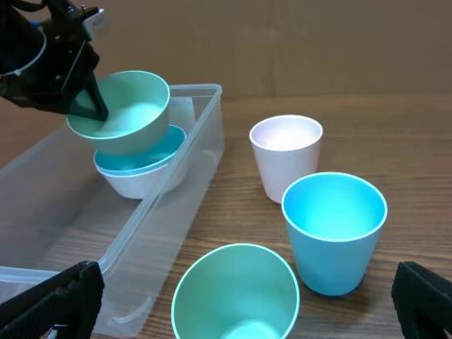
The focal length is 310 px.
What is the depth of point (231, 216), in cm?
35.5
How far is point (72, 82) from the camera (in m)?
0.308
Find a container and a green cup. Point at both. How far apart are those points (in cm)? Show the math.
Container: at (44, 219), depth: about 34.8 cm
Green cup: at (236, 301), depth: about 23.0 cm
Offset across the image: about 22.6 cm
Depth offset = 34.8 - 23.0 = 11.8 cm
Straight-line distance = sqrt(offset across the image^2 + depth offset^2) = sqrt(22.6^2 + 11.8^2) = 25.5 cm
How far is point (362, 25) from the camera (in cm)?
51.4
